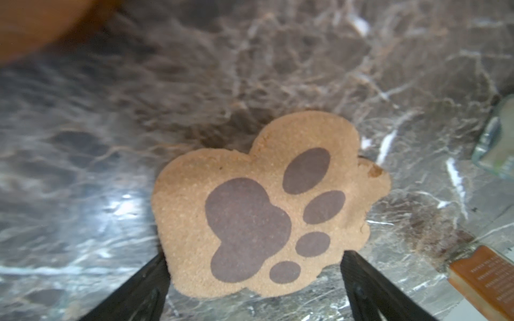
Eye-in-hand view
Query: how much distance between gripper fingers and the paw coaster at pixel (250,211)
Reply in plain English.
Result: I'd put it at 0.030 meters.
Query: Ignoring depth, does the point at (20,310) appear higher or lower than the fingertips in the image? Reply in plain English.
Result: The point at (20,310) is lower in the image.
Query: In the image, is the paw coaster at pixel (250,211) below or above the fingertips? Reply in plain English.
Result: In the image, the paw coaster at pixel (250,211) is above the fingertips.
